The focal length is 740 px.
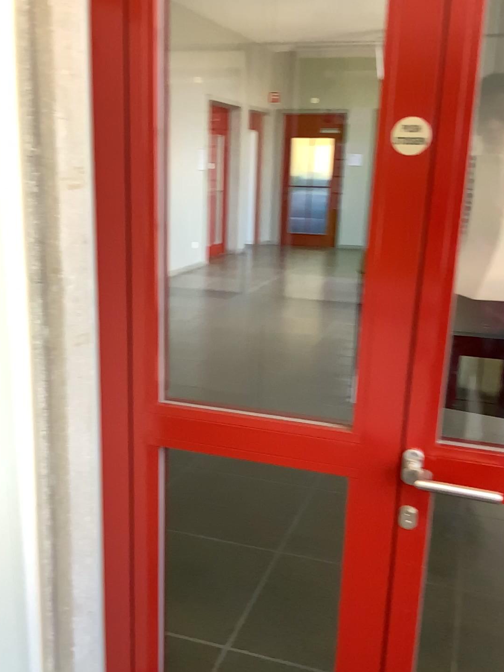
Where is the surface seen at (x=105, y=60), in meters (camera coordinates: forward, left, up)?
(1.37, 0.27, 0.50)

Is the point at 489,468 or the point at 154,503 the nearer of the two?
the point at 489,468

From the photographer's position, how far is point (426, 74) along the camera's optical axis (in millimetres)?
1209

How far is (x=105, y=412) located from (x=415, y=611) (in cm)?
98

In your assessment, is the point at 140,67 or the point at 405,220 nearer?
the point at 405,220

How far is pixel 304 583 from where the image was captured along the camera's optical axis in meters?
2.84

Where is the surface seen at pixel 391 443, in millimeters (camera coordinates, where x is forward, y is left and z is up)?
(1363, -256, -198)

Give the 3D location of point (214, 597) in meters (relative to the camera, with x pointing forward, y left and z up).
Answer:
(2.74, 0.14, -0.98)

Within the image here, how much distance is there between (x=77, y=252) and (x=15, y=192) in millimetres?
167

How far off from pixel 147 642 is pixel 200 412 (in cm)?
58

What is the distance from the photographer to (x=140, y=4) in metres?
1.32

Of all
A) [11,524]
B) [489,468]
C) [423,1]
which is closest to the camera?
[423,1]

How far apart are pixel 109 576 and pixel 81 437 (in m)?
0.32

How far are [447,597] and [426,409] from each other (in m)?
1.78

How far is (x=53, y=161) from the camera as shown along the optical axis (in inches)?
55.2

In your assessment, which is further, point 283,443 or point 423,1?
point 283,443

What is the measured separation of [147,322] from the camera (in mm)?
1464

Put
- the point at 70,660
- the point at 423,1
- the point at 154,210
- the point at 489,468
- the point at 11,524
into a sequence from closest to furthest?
the point at 423,1 < the point at 489,468 < the point at 154,210 < the point at 11,524 < the point at 70,660

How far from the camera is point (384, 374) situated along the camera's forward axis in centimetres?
135

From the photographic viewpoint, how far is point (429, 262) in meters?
1.26

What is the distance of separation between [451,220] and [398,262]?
0.11 meters

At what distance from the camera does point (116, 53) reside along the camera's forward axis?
1.36 meters

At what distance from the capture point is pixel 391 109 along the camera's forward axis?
124 centimetres
